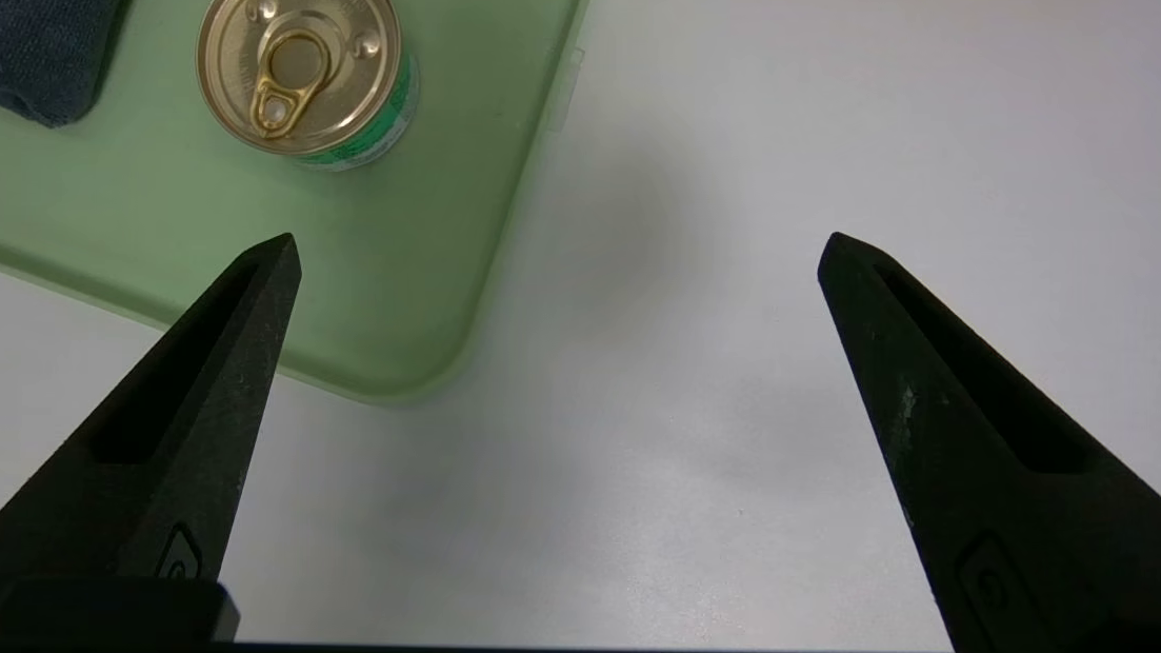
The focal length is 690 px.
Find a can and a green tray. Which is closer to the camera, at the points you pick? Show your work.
Can: at (307, 68), depth ≈ 21.1 cm
Green tray: at (111, 205), depth ≈ 25.2 cm
Compare the depths: 21.1 < 25.2
Closer: can
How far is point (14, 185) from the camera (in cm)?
25.7
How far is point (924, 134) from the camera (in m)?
0.228
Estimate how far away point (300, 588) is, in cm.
23.9
